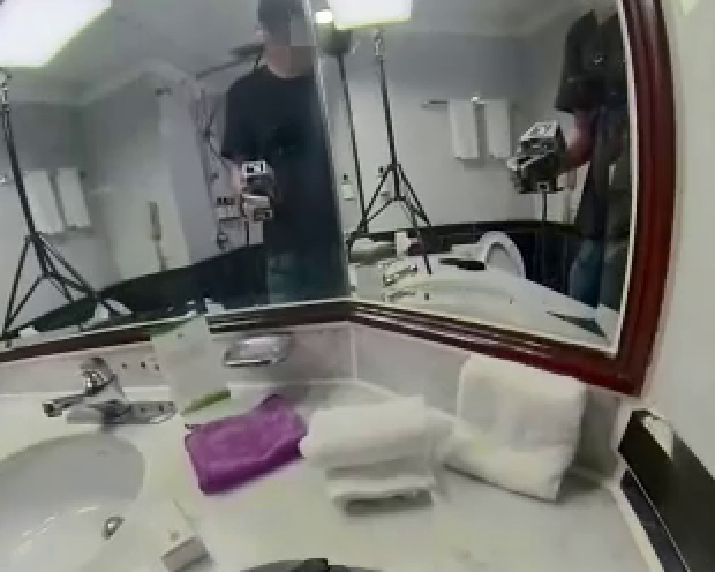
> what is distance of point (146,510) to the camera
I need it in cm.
28.8
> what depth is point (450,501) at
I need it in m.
0.283
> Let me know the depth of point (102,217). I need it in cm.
199.4
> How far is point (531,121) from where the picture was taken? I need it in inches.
85.4
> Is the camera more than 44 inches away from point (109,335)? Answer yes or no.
no
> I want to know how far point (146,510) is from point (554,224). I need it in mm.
2443
